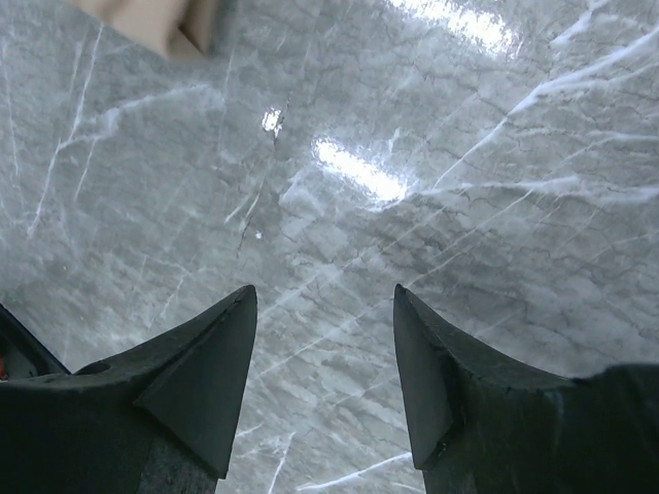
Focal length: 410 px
**Question:** whats the distance to the tan cloth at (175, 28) from the gripper fingers
Report lengths in centimetres. Roughly is fine. Format: JSON
**Answer:** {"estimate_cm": 14}

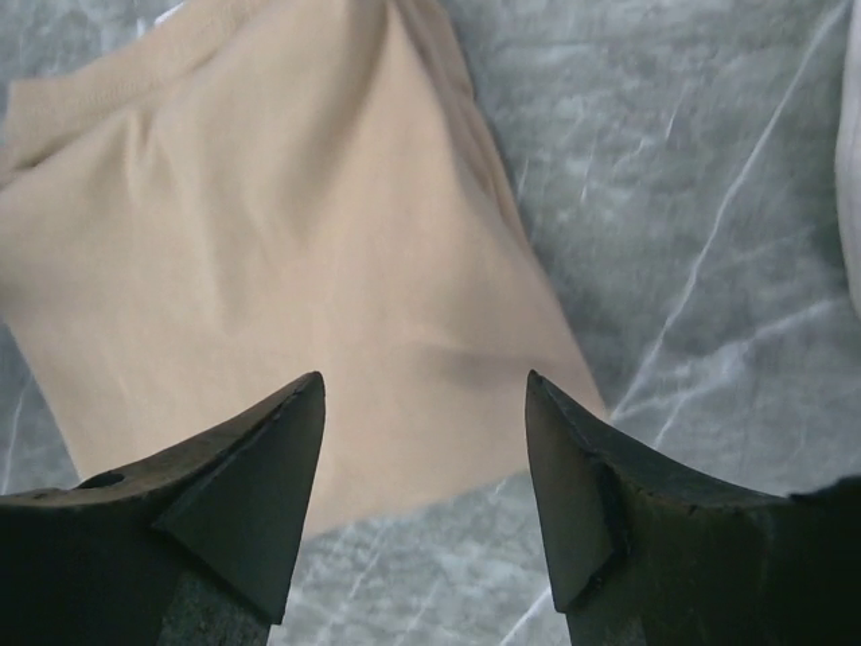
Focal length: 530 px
**Question:** whats the distance to the tan cloth at (261, 198) from the gripper fingers
Report lengths in centimetres. Roughly is fine. Format: JSON
**Answer:** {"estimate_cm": 11}

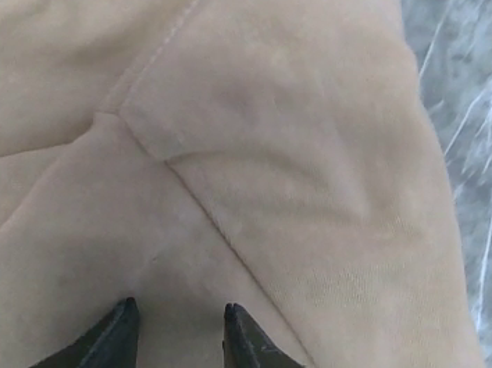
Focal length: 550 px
**Question:** whats the distance to the tan cloth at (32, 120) from the gripper fingers
Report lengths in centimetres. Roughly is fine. Format: JSON
**Answer:** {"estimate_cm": 6}

